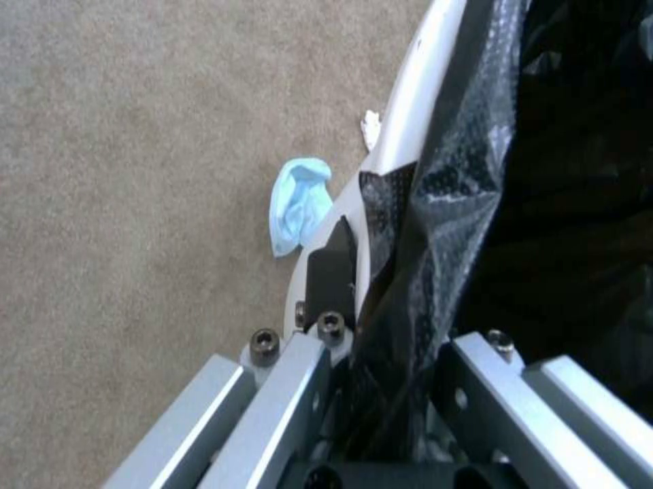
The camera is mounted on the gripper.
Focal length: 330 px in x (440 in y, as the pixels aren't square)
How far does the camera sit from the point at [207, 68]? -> 43.8 centimetres
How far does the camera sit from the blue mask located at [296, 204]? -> 40.1 centimetres
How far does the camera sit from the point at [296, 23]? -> 54.4 centimetres
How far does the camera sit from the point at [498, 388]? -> 7.3 centimetres
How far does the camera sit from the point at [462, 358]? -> 8.3 centimetres
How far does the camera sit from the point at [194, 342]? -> 34.4 centimetres
